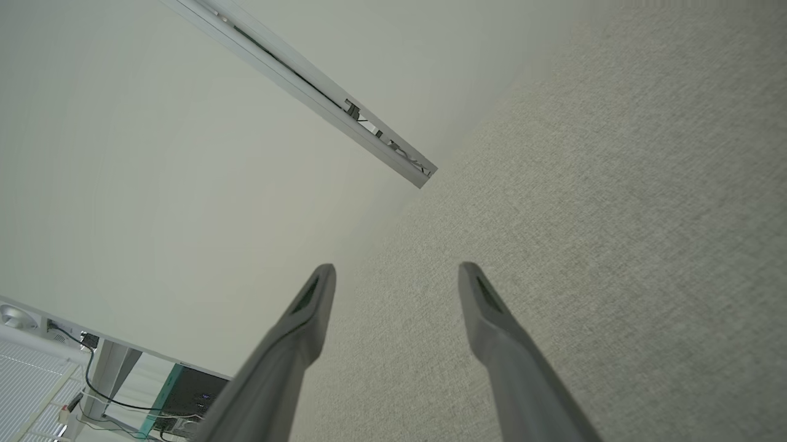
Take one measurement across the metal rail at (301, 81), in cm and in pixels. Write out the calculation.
Physical span ≈ 7.3 cm
Endpoints: (291, 95), (313, 65)
Apparent span = √((313 − 291)² + (95 − 65)²) = 37 px
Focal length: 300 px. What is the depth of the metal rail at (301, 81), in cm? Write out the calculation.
Distance = focal length × physical span / apparent span = 300 × 7.3 / 37 = 59.2 cm
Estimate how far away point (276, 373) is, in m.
0.07
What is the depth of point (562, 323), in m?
0.16
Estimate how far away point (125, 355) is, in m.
1.02
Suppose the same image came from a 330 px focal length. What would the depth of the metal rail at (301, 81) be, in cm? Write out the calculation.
Distance = focal length × physical span / apparent span = 330 × 7.3 / 37 = 65.1 cm
